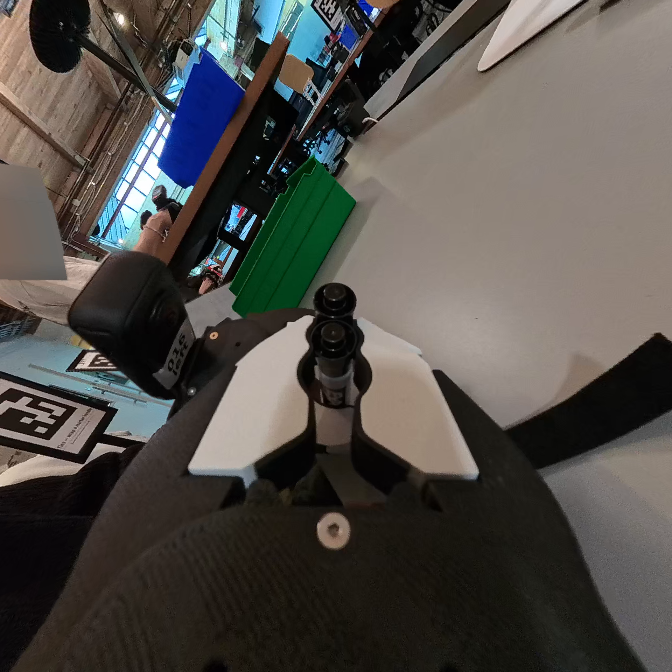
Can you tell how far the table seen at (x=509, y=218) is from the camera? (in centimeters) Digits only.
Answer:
20.9
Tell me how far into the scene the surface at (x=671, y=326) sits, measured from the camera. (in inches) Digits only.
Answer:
4.6
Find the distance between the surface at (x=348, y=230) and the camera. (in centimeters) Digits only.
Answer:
47.5
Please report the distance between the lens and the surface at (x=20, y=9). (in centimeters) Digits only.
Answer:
272.6
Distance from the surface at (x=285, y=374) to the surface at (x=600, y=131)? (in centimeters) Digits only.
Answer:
24.9
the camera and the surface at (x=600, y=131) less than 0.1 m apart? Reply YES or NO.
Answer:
NO
